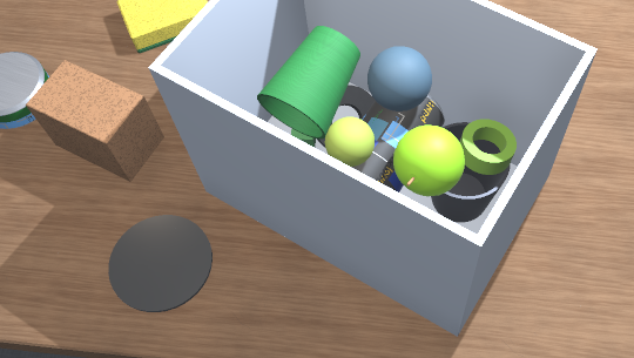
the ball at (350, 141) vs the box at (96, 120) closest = The ball
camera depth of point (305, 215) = 696 millimeters
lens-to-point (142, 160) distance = 836 millimeters
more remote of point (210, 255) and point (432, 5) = Point (210, 255)
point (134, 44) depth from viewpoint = 898 millimeters
